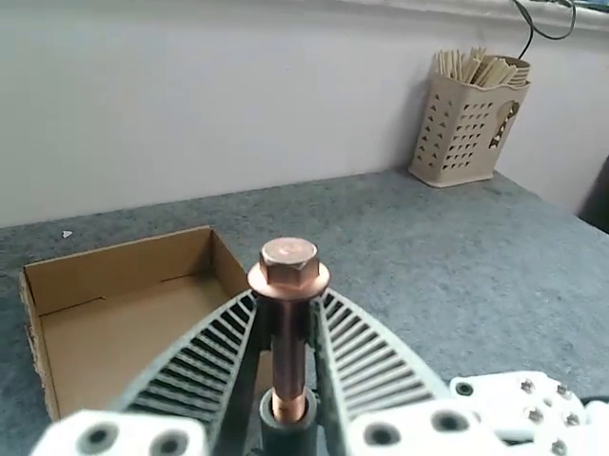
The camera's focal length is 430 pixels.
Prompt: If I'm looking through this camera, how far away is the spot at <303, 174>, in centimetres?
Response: 60 cm

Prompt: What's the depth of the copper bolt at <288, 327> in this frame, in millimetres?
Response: 110 mm

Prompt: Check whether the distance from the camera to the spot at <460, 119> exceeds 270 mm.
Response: yes

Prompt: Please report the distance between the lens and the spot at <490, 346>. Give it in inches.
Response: 16 in

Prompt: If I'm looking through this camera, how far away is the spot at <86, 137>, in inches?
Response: 17 in

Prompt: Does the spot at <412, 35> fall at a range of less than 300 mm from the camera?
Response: no

